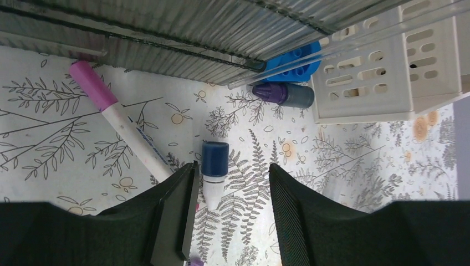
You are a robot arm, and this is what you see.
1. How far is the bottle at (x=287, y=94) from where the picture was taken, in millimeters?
Approx. 201mm
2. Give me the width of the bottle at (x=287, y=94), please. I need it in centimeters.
Approx. 1.9cm
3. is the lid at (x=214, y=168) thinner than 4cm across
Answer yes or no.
Yes
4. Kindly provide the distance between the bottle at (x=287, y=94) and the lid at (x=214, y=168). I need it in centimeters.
Approx. 8.8cm
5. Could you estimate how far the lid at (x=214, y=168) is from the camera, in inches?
Approx. 6.7in
